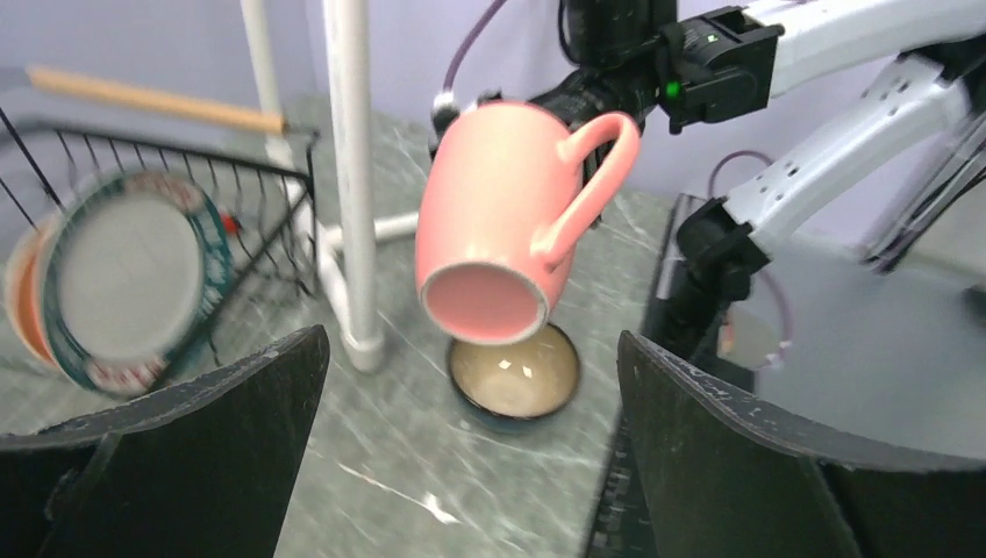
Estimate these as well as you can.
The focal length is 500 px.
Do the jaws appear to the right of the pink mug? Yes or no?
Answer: no
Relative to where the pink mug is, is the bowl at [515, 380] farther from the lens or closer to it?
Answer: farther
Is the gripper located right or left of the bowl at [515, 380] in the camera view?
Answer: left
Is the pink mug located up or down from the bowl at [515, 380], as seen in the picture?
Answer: up
